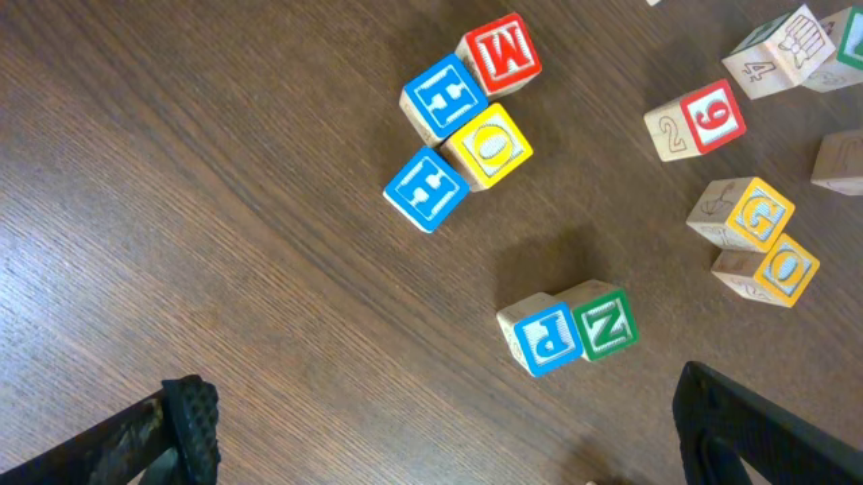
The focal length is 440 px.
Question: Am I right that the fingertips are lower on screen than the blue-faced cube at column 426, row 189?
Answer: Yes.

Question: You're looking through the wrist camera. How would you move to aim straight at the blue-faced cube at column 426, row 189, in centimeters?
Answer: Move 0.2 centimetres to the left and 0.5 centimetres up.

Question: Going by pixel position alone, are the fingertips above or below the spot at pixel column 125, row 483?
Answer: In the 2D image, the fingertips are above the spot at pixel column 125, row 483.

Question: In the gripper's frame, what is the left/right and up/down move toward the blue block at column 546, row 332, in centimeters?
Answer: To line the gripper up with the blue block at column 546, row 332 in its own frame, it should move 5.7 centimetres to the right and 6.3 centimetres down.

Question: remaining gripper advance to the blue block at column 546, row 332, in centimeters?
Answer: Roughly 10.5 centimetres ahead of the tips.

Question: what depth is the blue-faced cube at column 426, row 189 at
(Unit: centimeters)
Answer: The depth is 20.5 centimetres.

